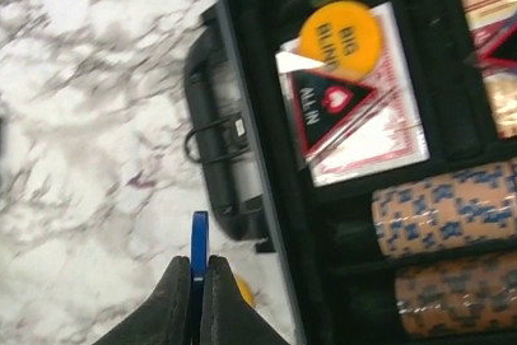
Could you tell me whether the yellow disc at [340, 36] would fit into a gap 63 mm wide? Yes or no?
Answer: yes
What's the range from the camera to the yellow disc at [340, 36] (millimetres)?
Answer: 284
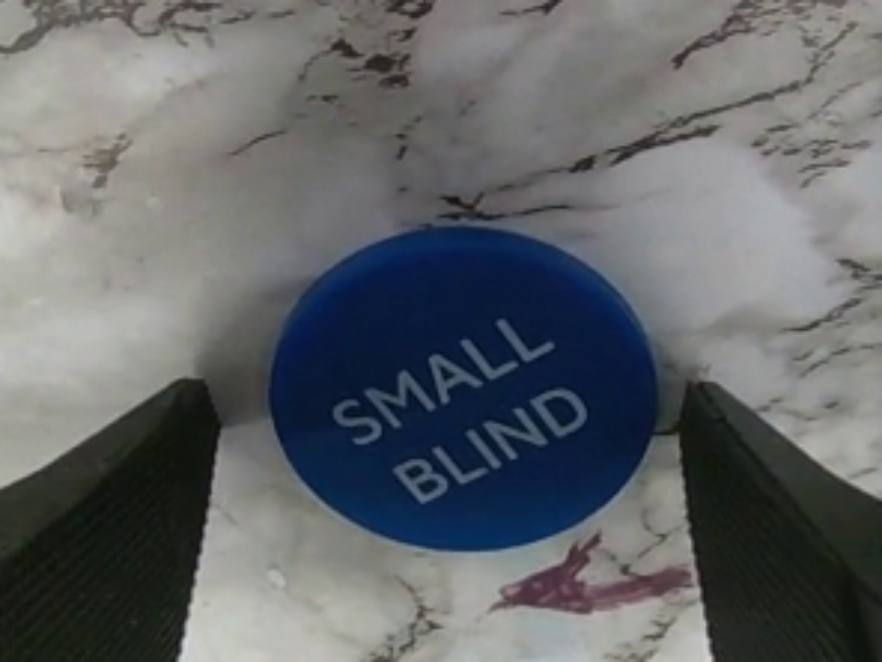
Could you tell me whether the blue round SMALL BLIND disc would fit into a gap 84 mm wide? Yes or no?
Answer: yes
What's the range from the camera to the blue round SMALL BLIND disc (millimetres)?
Answer: 145
